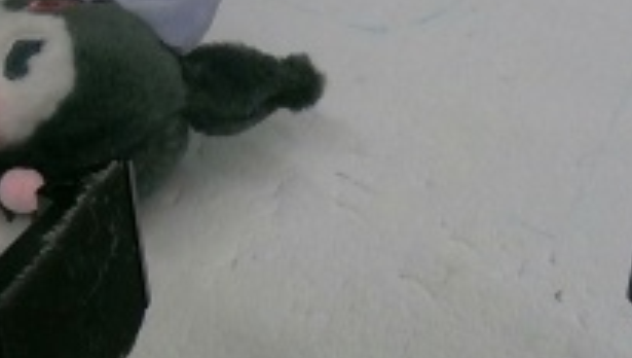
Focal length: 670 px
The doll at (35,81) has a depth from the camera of 15.1 cm.
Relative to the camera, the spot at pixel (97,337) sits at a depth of 9.0 cm.
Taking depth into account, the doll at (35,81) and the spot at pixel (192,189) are 5.8 cm apart.
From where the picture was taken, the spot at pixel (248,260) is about 18.1 cm away.
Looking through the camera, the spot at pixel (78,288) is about 8.6 cm away.
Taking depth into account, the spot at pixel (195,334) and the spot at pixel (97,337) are 7.7 cm apart.
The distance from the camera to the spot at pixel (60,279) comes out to 8.2 cm.
